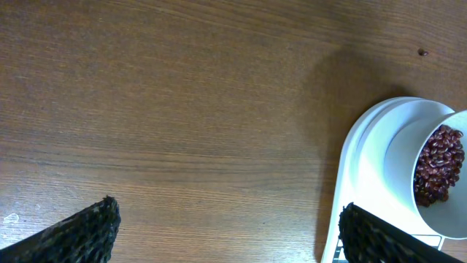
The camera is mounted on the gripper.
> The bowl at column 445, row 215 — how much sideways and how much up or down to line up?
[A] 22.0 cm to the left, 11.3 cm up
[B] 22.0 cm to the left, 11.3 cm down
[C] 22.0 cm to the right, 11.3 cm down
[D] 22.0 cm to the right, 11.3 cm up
[C] 22.0 cm to the right, 11.3 cm down
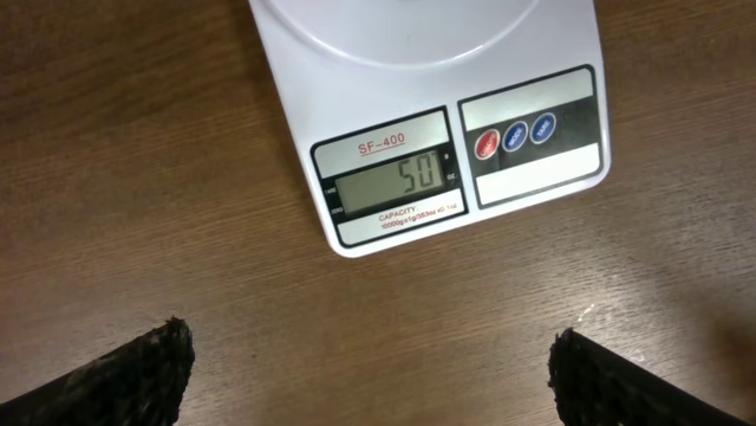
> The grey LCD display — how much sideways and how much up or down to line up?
1.5 cm to the right, 0.5 cm up.
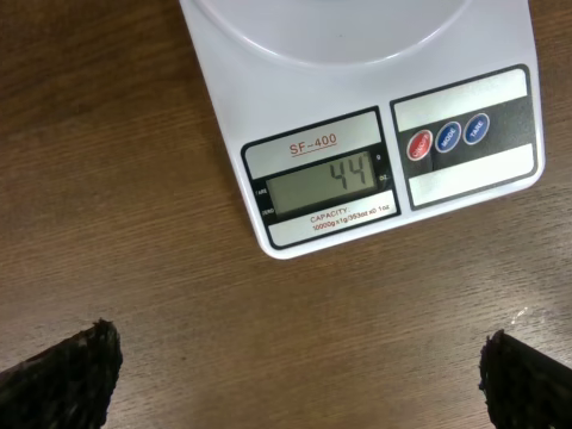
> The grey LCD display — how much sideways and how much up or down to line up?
1.6 cm to the right, 0.5 cm up.
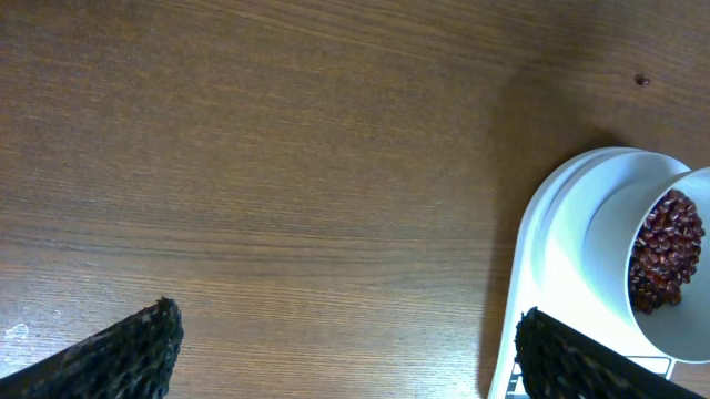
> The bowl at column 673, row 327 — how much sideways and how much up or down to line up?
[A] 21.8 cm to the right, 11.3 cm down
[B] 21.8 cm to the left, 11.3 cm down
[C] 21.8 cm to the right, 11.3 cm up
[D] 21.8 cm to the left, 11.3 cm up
[A] 21.8 cm to the right, 11.3 cm down
